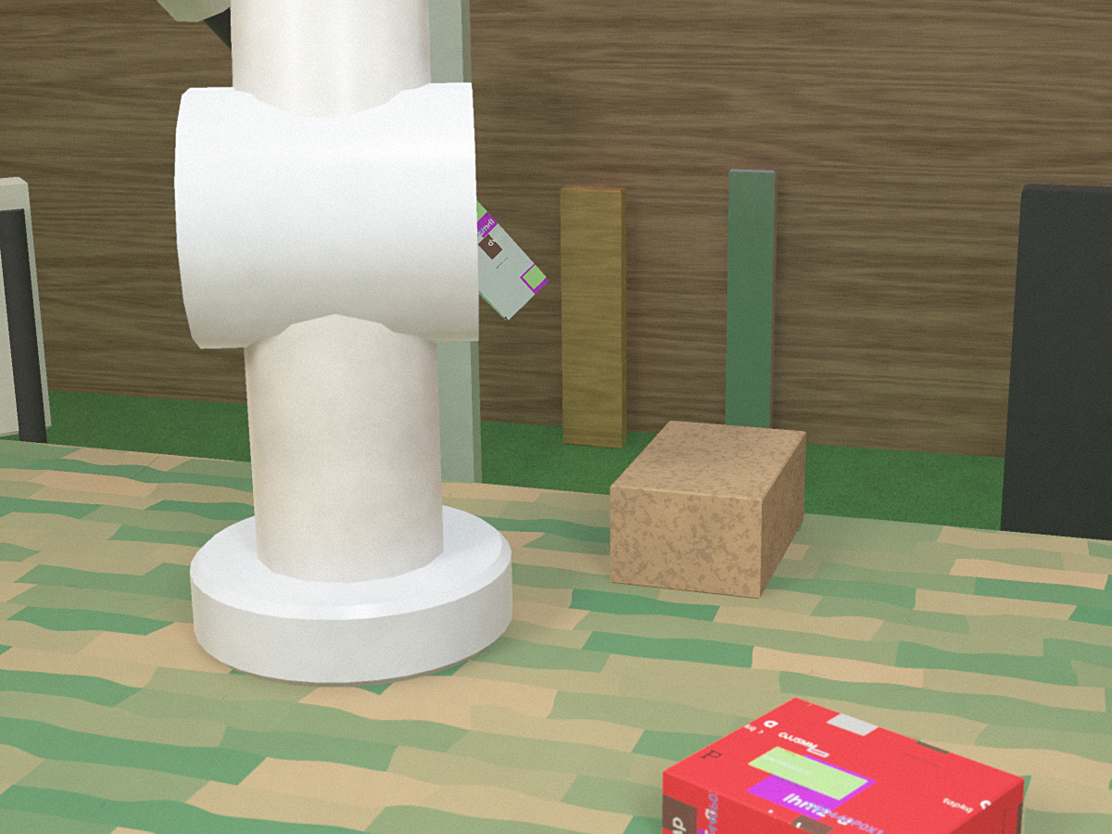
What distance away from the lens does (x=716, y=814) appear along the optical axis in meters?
0.579

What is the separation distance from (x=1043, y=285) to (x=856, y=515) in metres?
0.867

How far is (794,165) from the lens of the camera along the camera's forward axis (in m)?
3.581

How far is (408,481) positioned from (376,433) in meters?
0.027

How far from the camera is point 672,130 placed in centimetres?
362.9

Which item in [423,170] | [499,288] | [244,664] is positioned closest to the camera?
[423,170]

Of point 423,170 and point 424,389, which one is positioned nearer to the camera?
point 423,170

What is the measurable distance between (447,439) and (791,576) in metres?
2.382

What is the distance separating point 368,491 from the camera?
723mm

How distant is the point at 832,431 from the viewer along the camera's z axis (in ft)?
12.186

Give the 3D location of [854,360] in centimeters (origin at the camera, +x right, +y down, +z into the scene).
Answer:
(61.0, -11.6, 365.9)

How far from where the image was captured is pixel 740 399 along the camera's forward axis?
3.670 metres

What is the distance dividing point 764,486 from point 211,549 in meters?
0.244

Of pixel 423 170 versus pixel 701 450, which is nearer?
pixel 423 170

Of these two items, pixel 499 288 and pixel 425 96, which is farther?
pixel 499 288

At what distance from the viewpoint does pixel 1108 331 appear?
2.532 m

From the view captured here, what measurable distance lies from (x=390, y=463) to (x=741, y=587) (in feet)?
0.583

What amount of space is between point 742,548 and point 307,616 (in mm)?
202

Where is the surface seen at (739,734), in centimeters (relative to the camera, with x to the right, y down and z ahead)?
(6.3, 10.9, 61.5)

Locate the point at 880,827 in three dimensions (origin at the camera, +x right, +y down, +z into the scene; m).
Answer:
(0.100, 0.127, 0.554)

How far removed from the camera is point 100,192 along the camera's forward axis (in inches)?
158.41

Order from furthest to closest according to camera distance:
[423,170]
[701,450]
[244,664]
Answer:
[701,450] > [244,664] > [423,170]

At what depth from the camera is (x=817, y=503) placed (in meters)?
3.380
